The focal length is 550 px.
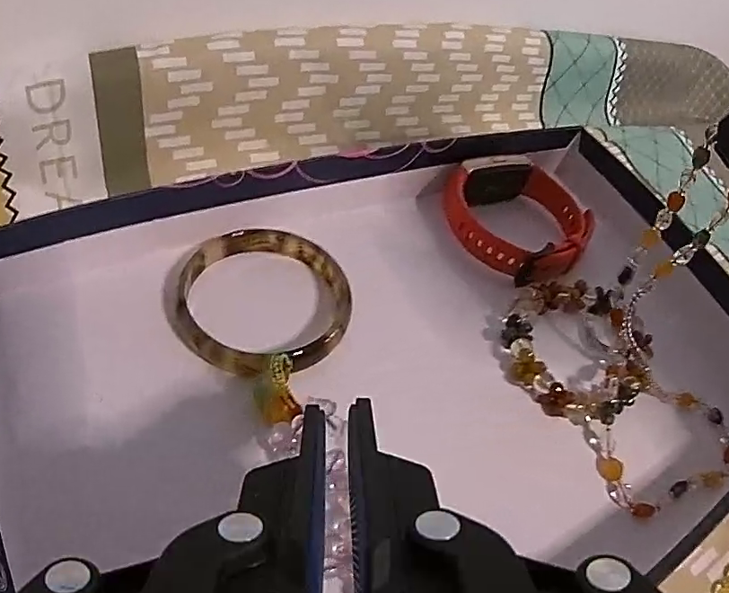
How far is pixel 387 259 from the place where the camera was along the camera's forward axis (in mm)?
220

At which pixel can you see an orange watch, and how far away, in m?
(519, 216), 0.257 m

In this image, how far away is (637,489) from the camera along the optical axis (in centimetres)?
17.4

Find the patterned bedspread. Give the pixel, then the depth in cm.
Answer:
(329, 94), 28.2 cm

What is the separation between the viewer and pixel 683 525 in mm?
165

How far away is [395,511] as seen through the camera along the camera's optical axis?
85mm

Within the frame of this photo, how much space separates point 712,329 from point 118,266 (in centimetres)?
26.4

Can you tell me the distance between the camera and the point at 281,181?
0.679 ft

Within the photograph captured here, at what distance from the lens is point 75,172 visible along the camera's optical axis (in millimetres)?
232

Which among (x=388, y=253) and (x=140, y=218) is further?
(x=388, y=253)

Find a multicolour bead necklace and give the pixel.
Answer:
(589,372)

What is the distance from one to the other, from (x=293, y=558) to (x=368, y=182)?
177 mm

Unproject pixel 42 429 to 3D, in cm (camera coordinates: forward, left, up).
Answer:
(14.6, 9.9, -4.2)

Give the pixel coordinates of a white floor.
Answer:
(79, 345)

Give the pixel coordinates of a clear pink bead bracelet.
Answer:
(290,430)

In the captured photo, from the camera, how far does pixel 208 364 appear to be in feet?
0.571

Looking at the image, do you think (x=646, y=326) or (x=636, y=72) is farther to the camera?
(x=636, y=72)

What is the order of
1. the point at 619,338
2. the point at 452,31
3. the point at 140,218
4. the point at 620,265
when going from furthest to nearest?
the point at 452,31 > the point at 620,265 > the point at 619,338 > the point at 140,218

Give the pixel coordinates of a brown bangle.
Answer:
[263,304]

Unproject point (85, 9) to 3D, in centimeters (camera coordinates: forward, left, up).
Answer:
(20.4, 12.6, 13.2)

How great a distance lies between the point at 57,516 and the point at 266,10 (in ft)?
0.806

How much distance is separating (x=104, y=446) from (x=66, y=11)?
0.629 ft

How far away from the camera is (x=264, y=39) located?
0.249m
